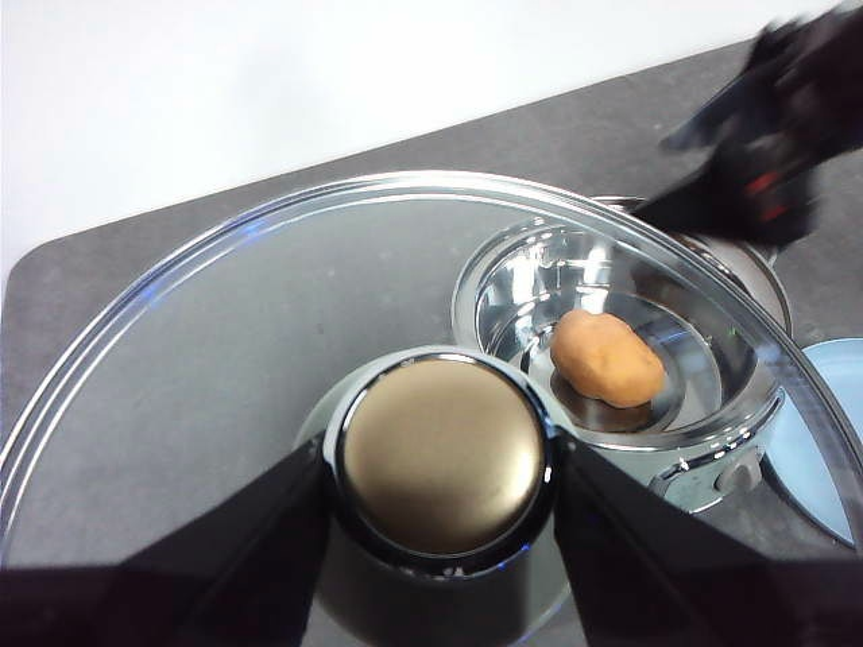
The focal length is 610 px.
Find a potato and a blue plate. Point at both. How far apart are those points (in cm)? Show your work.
Potato: at (607, 363), depth ≈ 46.1 cm
Blue plate: at (796, 457), depth ≈ 49.2 cm
Difference across the image ≈ 17.7 cm
Depth difference = 49.2 - 46.1 = 3.1 cm
Straight-line distance = sqrt(difference across the image^2 + depth difference^2) = sqrt(17.7^2 + 3.1^2) = 18.0 cm
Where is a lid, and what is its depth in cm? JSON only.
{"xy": [190, 384], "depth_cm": 61.1}
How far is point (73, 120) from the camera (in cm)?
70.2
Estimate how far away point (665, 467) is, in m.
0.39
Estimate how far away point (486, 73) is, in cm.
82.2
